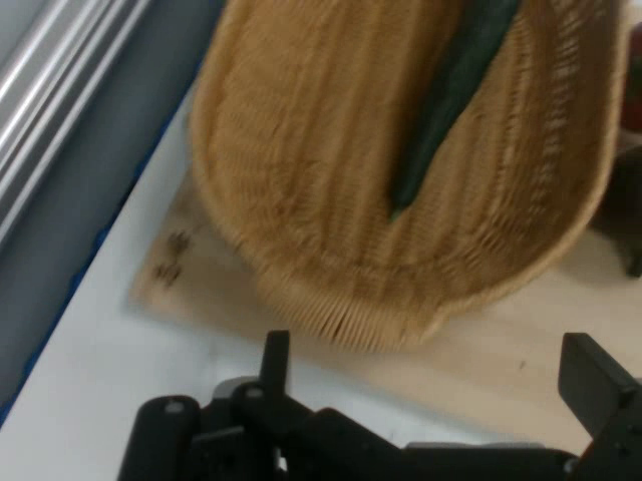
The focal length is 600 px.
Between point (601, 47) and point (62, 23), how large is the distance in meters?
0.38

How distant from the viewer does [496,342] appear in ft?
1.35

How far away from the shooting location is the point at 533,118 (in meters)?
0.45

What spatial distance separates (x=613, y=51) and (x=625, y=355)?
199mm

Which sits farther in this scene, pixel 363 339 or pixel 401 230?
pixel 401 230

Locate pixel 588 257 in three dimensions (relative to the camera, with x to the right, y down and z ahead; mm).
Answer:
(187, 12, 430)

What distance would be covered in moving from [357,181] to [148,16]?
23.2 centimetres

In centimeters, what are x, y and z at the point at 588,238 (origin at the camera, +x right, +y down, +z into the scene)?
(18.9, -0.1, 43.5)

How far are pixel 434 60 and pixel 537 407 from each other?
0.27 m

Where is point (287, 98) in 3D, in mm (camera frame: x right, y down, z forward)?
(-26, -107, 457)

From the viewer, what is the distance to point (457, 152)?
45.2 centimetres

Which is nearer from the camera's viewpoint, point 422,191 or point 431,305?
point 431,305

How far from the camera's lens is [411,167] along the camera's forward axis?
1.417 ft

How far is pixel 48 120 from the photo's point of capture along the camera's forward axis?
450mm

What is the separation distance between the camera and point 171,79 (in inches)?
20.38

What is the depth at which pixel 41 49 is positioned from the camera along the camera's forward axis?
0.45 metres

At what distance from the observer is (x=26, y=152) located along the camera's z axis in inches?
17.31

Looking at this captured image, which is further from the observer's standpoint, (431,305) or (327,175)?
(327,175)

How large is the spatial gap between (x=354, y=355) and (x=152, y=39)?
311 millimetres

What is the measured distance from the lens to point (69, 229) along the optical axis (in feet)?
1.57

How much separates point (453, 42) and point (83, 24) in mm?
276
